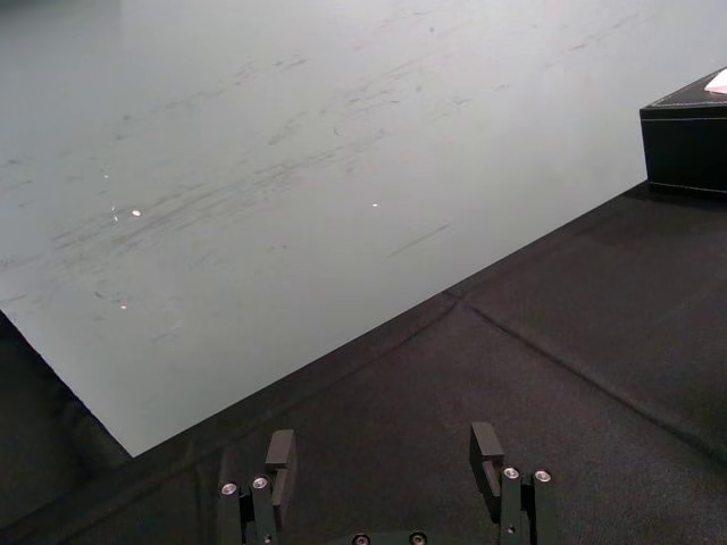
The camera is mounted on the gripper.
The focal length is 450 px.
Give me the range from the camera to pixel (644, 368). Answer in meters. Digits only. 0.322
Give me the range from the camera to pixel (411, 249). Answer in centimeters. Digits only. 72.2
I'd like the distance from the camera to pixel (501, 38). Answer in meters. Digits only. 0.668
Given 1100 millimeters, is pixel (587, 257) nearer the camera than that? yes
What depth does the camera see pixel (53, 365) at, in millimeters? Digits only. 618
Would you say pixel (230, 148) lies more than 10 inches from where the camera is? yes
